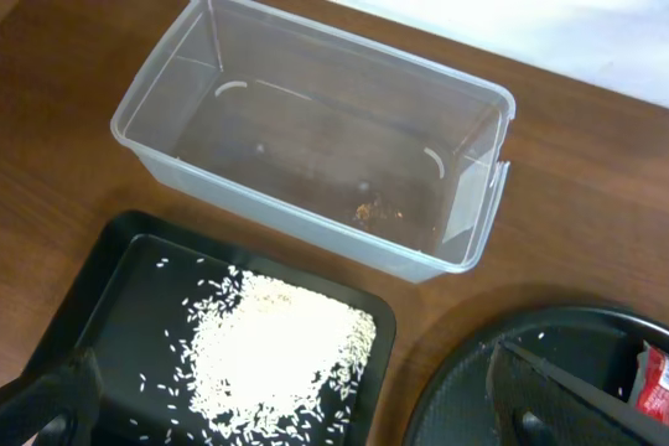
Before grasping the red wrapper, what lateral and vertical alignment move is needed, in metres? Roughly is fine.
0.32 m to the right and 0.21 m down.
Under 0.8 m from my fingertips to the black tray @ [120, 307]?
Yes.
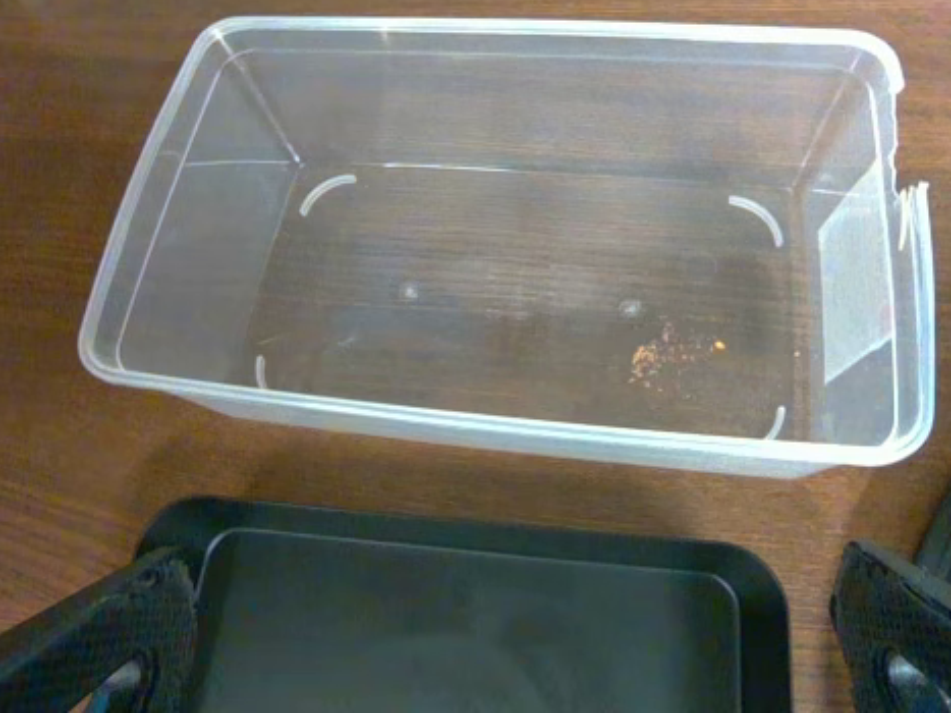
Before grasping the black tray @ [369, 612], what lateral and vertical alignment move is needed, in metres? Roughly is fine.
0.07 m to the left and 0.17 m down.
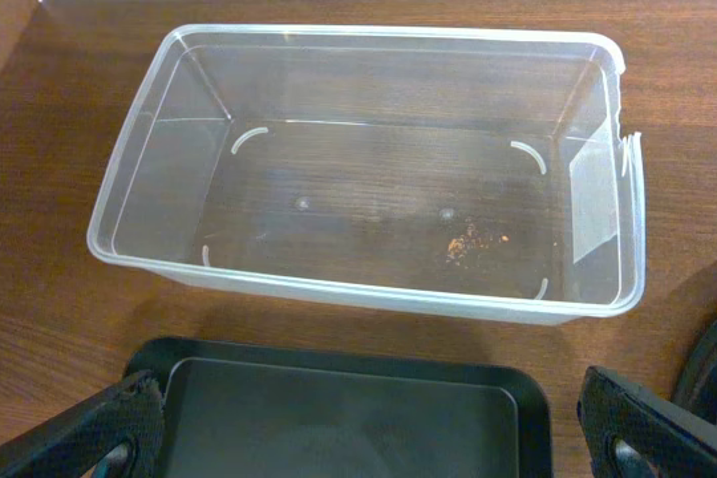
Before grasping the shallow black tray @ [276, 412], what lateral and vertical alignment move is needed, in metres? Roughly is fine.
0.07 m to the left and 0.17 m down.
